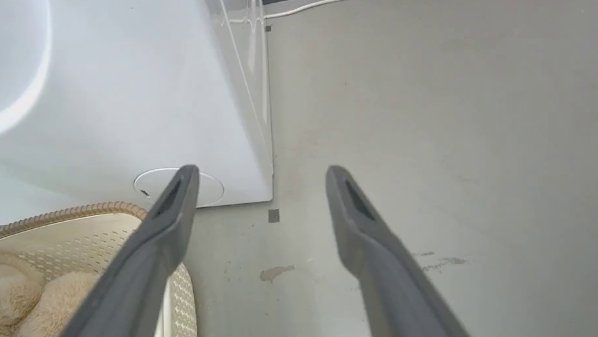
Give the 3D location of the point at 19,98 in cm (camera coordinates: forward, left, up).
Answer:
(25.7, 25.8, 6.5)

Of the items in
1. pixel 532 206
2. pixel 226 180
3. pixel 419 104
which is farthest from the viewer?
pixel 419 104

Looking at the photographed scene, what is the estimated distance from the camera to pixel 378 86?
584mm

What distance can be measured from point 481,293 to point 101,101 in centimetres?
45.5

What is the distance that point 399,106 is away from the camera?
555 mm

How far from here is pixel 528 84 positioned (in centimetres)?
55.2

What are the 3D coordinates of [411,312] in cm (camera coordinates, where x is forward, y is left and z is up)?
(6.8, -2.2, -2.9)

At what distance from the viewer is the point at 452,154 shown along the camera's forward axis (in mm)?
502

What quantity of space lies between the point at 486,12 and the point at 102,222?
2.456ft

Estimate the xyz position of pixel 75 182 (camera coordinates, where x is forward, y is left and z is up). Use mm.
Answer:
(360, 275, -18)

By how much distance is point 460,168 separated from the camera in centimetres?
49.0

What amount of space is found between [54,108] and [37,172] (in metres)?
0.14

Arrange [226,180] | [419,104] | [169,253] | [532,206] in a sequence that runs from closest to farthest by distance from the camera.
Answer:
[169,253] → [226,180] → [532,206] → [419,104]

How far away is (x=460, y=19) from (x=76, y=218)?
0.72m

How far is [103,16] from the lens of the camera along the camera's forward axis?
190mm

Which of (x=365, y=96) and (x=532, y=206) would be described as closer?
(x=532, y=206)

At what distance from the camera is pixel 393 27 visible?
2.158 ft

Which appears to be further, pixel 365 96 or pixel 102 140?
pixel 365 96

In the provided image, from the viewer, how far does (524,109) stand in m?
0.53

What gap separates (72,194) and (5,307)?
0.15 metres

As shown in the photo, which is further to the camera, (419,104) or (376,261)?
(419,104)

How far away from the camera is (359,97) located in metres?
0.58

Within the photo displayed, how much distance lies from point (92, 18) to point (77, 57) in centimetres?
4.1
